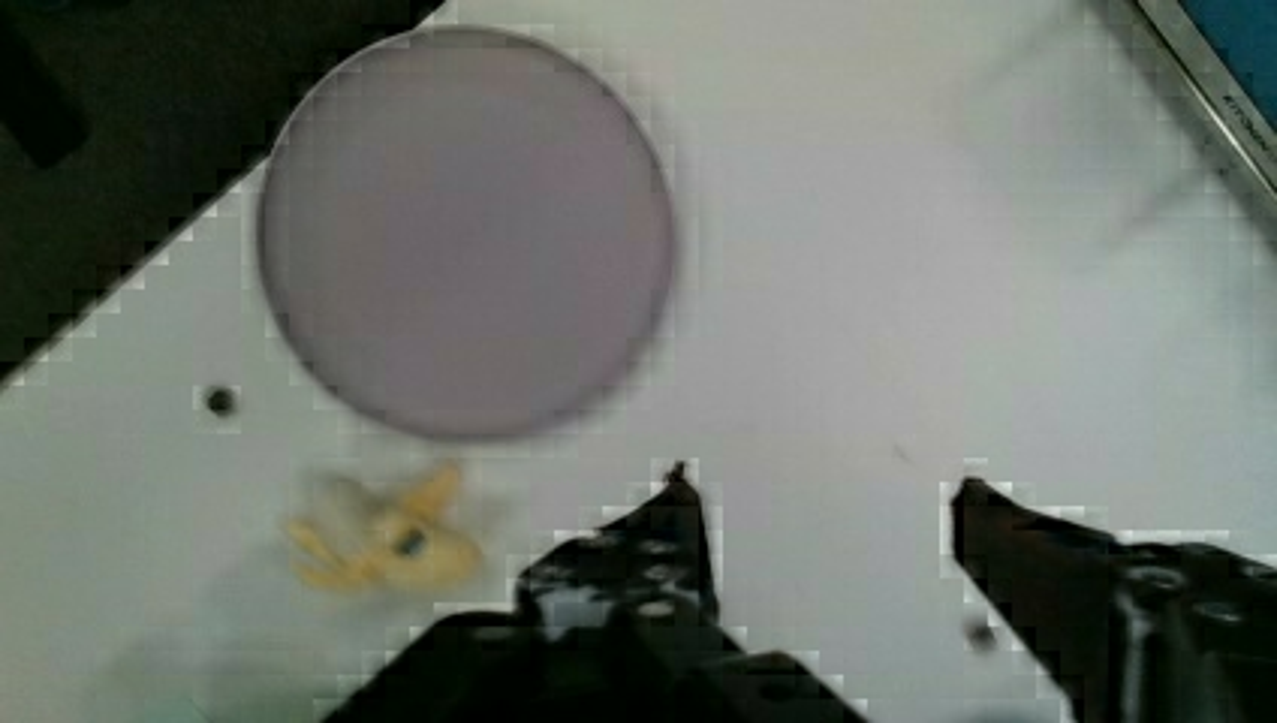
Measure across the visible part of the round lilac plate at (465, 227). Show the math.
Actual size ≈ 23.4 cm
Edges: (257, 231), (673, 231)
Size in the image = 673 - 257 = 416 px
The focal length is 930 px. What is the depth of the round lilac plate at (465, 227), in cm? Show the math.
Depth = focal length · actual size / size in the image = 930 · 23.4 / 416 = 52.3 cm
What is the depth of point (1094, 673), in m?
0.130
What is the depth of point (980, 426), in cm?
53.8
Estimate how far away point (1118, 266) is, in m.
0.542
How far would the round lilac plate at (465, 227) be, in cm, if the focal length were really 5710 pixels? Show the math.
Depth = focal length · actual size / size in the image = 5710 · 23.4 / 416 = 321.2 cm
